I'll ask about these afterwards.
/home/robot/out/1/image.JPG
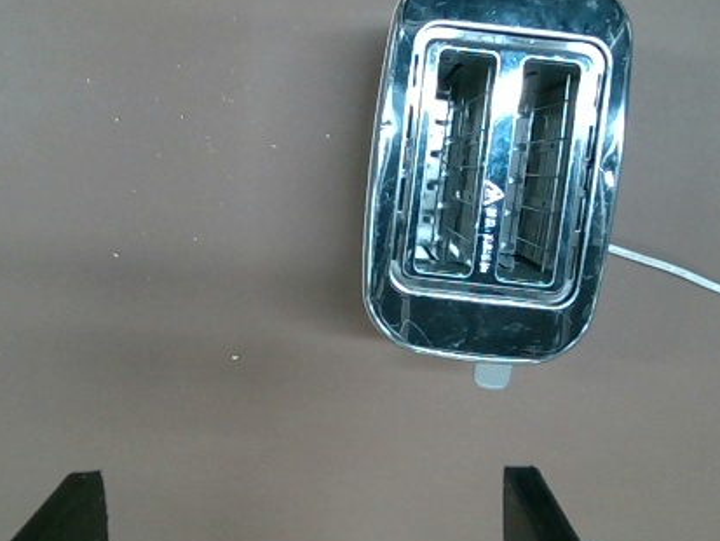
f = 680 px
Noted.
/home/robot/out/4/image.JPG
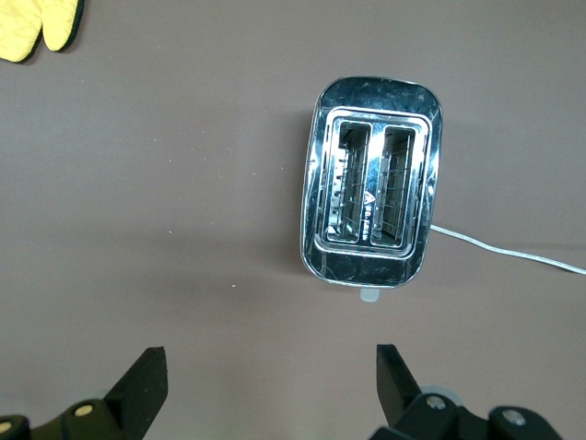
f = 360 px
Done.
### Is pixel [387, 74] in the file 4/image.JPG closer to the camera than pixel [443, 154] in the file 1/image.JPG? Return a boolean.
false

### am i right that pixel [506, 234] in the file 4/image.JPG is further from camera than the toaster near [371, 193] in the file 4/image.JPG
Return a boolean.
true

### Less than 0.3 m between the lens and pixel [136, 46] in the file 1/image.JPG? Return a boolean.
false

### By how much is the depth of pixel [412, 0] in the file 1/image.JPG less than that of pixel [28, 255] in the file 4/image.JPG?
0.221 m

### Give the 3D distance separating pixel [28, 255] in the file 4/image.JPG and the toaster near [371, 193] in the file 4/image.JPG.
0.600 m

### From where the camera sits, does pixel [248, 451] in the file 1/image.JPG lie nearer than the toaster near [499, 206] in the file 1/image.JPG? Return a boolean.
false

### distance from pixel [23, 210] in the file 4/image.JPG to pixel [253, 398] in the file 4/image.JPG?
0.521 m

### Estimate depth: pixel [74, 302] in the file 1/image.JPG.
0.614 m

